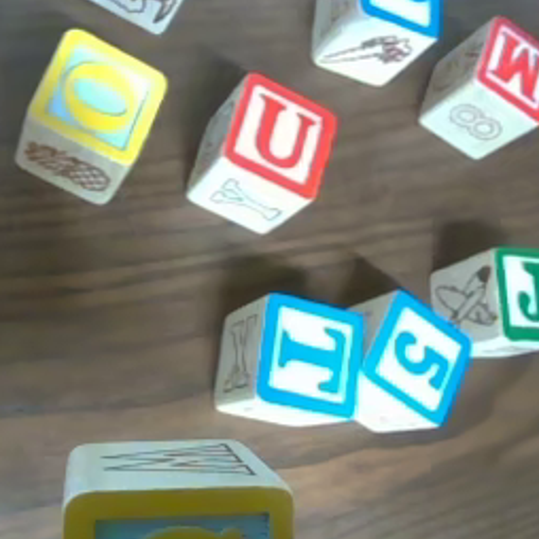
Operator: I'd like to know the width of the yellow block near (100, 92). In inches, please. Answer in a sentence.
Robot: The span of the yellow block near (100, 92) from edge to edge is 1.2 in.
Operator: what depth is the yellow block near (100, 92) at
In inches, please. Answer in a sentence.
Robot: The distance between the lens and the yellow block near (100, 92) is 7.0 in.
